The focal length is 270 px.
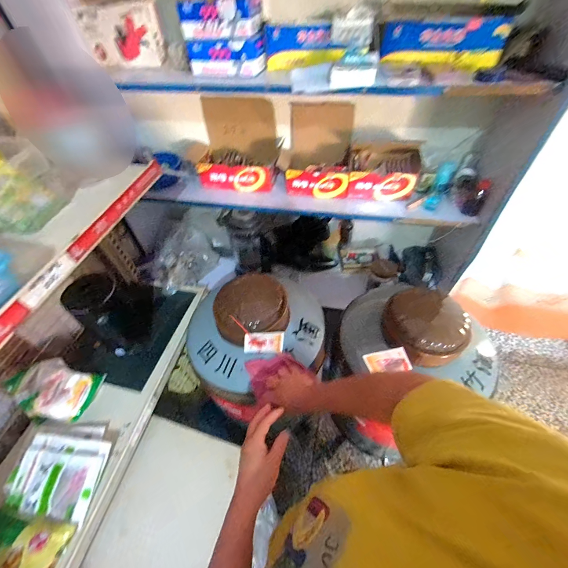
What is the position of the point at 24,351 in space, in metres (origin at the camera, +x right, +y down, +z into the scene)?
(-0.684, 0.179, 0.723)

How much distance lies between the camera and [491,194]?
727mm

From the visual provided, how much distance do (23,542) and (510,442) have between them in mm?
881

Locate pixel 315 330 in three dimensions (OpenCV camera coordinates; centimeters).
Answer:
(8.3, 12.3, 71.8)

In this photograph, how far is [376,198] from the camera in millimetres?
896

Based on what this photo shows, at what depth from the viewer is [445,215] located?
0.82 meters

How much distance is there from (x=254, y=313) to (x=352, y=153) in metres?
0.65

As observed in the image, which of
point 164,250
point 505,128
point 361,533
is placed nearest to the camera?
point 361,533

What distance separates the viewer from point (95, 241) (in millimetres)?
535

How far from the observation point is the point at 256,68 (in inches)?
26.14

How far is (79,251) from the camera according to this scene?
1.644 ft

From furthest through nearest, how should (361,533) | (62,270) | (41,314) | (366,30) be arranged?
(41,314) → (366,30) → (62,270) → (361,533)

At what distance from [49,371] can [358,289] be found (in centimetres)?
99.8

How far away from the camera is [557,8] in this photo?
0.56 m

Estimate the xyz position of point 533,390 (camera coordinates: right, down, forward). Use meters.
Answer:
(1.284, 0.549, 1.412)

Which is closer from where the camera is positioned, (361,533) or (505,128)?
(361,533)

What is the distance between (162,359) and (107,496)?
33.8cm

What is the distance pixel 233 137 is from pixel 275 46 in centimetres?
32.4

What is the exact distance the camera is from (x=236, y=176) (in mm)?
915

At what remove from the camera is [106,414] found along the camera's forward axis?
75.7 centimetres

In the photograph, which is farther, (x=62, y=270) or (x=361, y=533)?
(x=62, y=270)

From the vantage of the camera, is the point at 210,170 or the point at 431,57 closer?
the point at 431,57

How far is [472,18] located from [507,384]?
1.61 meters
